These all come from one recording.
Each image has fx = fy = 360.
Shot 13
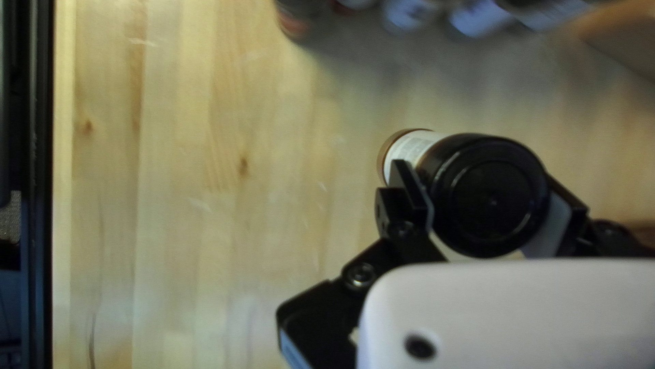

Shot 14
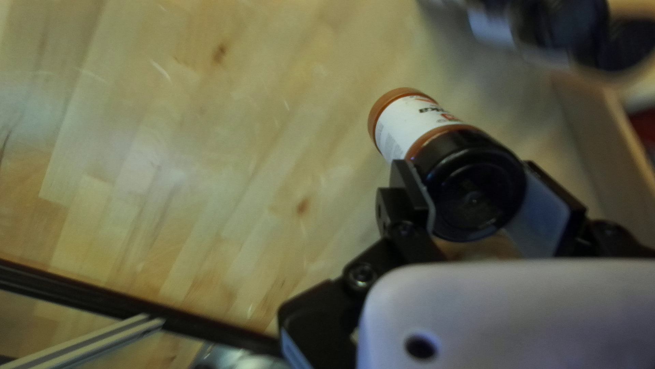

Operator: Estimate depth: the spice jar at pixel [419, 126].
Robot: 16.7 centimetres
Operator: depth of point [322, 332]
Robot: 9.0 centimetres
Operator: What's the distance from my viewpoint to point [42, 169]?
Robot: 33.0 centimetres
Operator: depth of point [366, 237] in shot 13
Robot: 32.6 centimetres
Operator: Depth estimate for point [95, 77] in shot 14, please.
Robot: 29.8 centimetres
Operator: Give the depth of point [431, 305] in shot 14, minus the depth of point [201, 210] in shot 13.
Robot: -24.4 centimetres
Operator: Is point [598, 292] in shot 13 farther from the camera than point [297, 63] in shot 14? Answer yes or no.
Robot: No
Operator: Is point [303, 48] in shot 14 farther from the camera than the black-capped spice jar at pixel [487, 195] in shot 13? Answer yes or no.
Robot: Yes
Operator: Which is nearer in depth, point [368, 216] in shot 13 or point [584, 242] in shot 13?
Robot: Point [584, 242] in shot 13
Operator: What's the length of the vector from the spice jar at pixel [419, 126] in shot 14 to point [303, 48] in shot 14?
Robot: 17.6 centimetres
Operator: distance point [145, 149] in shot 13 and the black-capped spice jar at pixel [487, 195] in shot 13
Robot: 27.6 centimetres
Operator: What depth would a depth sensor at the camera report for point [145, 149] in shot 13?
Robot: 30.5 centimetres
